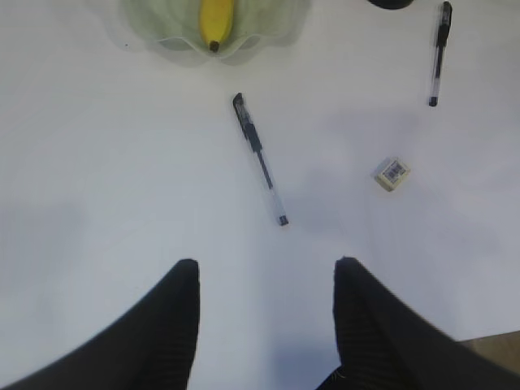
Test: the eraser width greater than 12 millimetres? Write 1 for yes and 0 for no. 1
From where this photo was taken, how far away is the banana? 413 millimetres
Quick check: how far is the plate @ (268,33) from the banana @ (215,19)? 76 millimetres
